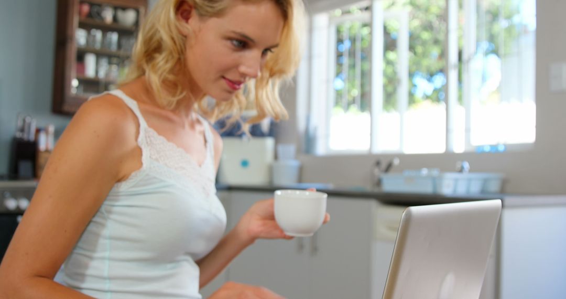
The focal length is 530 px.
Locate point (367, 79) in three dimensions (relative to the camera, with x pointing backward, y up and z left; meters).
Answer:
(-3.51, 0.46, -0.56)

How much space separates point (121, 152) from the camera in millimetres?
956

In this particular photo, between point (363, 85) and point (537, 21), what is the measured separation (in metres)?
1.27

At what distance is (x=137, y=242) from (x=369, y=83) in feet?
8.70

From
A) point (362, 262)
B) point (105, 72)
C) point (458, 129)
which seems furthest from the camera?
point (105, 72)

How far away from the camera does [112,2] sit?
11.3 ft

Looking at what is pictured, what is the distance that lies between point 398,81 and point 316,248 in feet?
4.14

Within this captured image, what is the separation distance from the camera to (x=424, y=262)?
67cm

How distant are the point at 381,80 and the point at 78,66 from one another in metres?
1.94

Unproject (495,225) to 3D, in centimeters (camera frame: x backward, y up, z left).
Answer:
(-78, -11, -31)

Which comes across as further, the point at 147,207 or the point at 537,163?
the point at 537,163

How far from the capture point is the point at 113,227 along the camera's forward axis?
3.23 feet

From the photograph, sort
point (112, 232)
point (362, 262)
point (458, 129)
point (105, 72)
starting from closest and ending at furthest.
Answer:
point (112, 232) → point (362, 262) → point (458, 129) → point (105, 72)

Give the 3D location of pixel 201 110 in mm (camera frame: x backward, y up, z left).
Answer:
(-1456, 107, 222)

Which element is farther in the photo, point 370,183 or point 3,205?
point 370,183

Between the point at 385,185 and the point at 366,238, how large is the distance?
395 millimetres

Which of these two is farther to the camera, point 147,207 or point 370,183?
point 370,183

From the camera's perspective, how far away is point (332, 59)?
3.84 metres

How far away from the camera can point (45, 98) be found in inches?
133

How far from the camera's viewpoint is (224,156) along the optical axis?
3.63 meters

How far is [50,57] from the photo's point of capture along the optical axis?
3.39 m

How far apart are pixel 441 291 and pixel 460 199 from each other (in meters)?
1.42

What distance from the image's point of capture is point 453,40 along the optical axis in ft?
9.78
